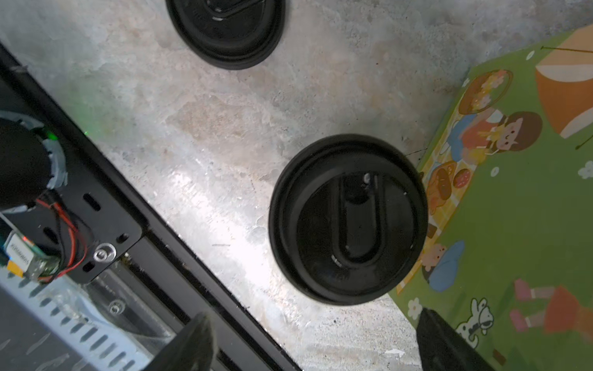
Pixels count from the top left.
| the surface at x=2, y=82 depth (from camera) | 20.6 centimeters |
| the surface at x=245, y=368 observed depth | 27.1 centimeters |
| farthest of the surface at x=386, y=241 and the surface at x=347, y=75 | the surface at x=347, y=75 |
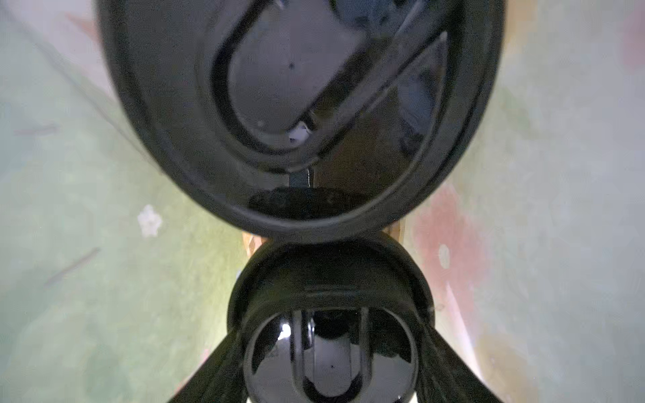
| the surface at x=418, y=374 depth (from camera) | 7.9 centimeters |
| the surface at x=429, y=376 observed depth | 8.0 centimeters |
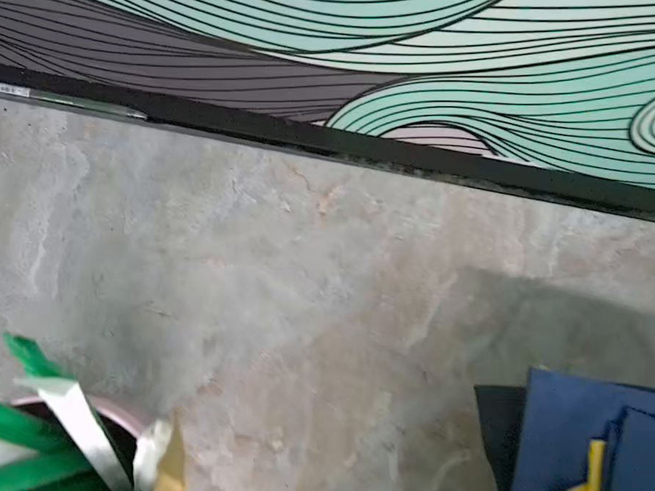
| the surface at x=43, y=429 depth (from camera) | 17.3 centimeters |
| the surface at x=33, y=445 observed depth | 16.7 centimeters |
